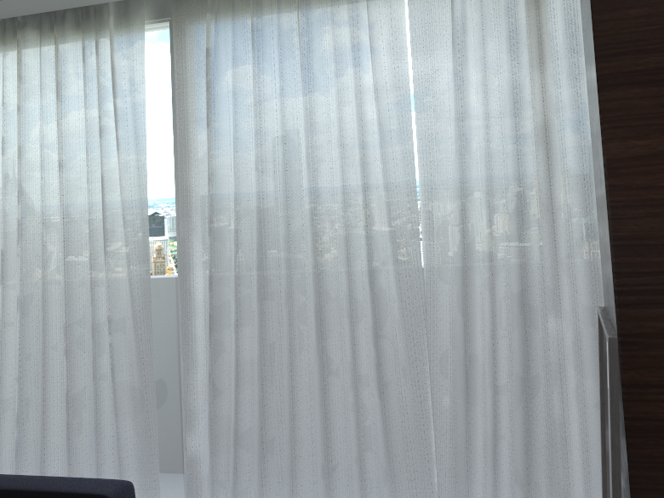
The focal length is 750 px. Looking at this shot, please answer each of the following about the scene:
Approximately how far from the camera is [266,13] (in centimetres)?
329

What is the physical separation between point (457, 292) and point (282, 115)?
107cm

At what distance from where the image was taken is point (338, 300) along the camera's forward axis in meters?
3.27

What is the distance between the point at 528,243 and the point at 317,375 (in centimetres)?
106

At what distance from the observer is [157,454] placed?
11.7 feet

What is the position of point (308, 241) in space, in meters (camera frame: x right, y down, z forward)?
(-0.10, -0.04, 3.31)

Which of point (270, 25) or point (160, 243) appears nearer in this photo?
point (270, 25)

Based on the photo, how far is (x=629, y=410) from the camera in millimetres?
1315

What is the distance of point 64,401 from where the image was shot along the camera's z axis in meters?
3.76

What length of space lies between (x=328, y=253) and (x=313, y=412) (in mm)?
688

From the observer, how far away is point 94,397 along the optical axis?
365 cm

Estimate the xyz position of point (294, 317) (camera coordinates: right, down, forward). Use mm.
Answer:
(-159, 290, 3290)

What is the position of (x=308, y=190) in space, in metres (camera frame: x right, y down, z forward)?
(-0.10, -0.25, 3.23)

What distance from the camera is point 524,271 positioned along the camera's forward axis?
296 cm

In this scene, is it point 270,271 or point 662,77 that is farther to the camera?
point 270,271

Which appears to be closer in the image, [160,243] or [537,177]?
[537,177]

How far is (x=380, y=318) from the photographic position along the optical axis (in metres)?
3.15

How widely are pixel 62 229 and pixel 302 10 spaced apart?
1557 millimetres

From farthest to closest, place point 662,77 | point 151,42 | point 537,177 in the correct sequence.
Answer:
point 151,42
point 537,177
point 662,77

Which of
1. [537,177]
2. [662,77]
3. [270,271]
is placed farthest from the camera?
[270,271]

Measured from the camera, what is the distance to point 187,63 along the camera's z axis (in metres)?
3.41

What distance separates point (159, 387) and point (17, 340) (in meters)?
0.74

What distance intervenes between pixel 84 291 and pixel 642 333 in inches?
117
